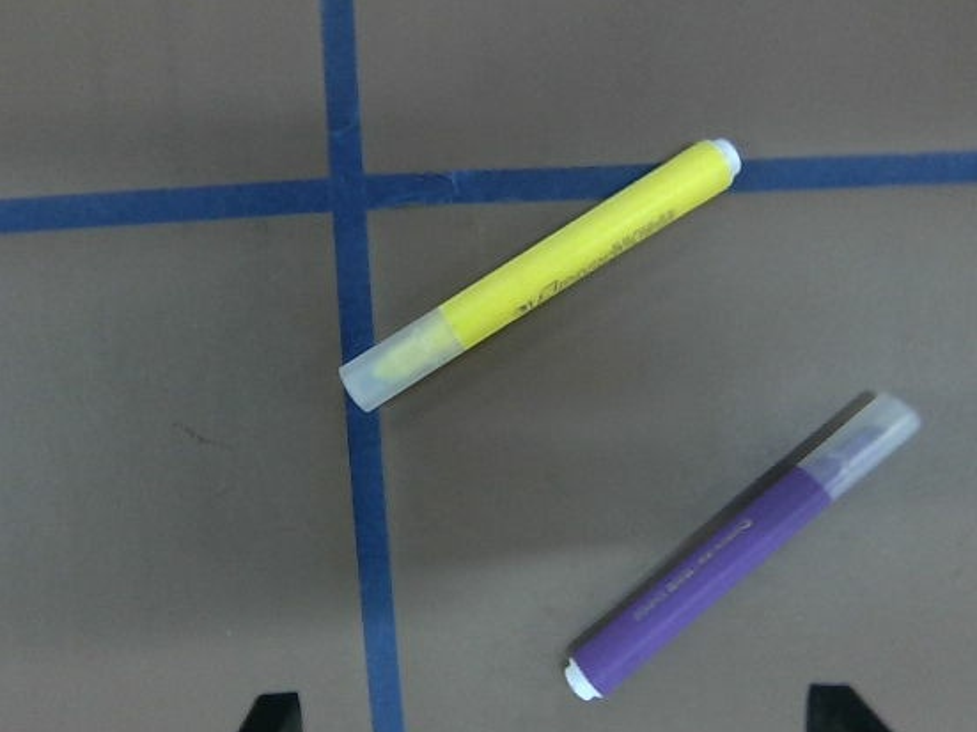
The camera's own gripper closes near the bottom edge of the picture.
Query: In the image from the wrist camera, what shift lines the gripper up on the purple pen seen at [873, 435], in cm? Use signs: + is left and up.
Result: (-10.5, +4.0)
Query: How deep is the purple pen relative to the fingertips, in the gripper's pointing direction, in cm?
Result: 9.6
